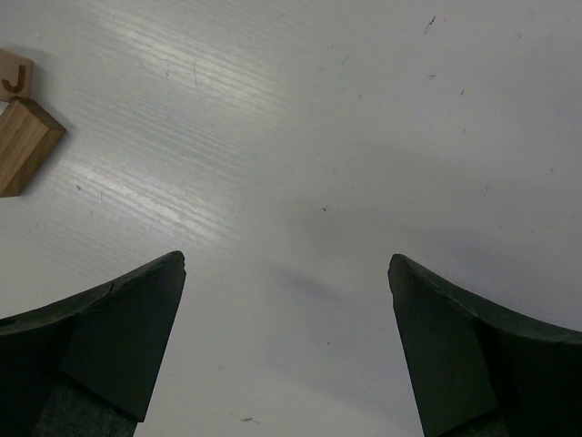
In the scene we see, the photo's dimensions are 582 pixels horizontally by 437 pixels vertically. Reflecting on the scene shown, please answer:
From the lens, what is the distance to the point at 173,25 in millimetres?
216

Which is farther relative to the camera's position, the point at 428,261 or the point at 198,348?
the point at 198,348

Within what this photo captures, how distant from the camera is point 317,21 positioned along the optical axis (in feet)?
0.683

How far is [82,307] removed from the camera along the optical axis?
0.288 ft

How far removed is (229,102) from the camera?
21.9cm

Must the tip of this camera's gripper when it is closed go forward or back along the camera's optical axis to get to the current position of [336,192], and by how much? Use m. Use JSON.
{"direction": "forward", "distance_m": 0.071}

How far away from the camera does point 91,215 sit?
0.780 feet

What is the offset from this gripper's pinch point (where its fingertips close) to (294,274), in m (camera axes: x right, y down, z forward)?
(0.003, 0.019, 0.081)

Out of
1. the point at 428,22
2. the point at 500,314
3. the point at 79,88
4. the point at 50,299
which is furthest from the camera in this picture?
the point at 50,299

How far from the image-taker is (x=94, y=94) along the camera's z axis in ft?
0.743

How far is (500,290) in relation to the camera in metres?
0.219

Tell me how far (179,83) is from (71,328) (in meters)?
0.180

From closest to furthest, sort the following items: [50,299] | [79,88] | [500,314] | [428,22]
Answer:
1. [500,314]
2. [428,22]
3. [79,88]
4. [50,299]

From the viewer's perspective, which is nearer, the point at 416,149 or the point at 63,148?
the point at 416,149

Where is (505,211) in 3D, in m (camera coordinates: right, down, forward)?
(0.124, -0.003, 0.212)

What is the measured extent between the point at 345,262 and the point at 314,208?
0.130 feet

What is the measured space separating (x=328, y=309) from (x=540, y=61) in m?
0.191

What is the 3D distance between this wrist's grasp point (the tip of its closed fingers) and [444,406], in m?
0.078

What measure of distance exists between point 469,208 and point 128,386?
19.6 cm

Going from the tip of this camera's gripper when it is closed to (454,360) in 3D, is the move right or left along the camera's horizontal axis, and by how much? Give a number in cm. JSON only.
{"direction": "right", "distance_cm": 4.3}

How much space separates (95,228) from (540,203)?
282 millimetres

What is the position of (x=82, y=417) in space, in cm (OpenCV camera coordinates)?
(-5.0, 4.7, 8.2)

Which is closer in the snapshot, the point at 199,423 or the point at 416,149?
the point at 416,149

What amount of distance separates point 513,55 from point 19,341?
24.7 centimetres

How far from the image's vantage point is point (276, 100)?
216mm

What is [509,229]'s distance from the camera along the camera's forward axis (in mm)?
214

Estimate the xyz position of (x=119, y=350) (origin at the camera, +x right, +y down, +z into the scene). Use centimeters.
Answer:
(-4.9, 3.7, 9.7)
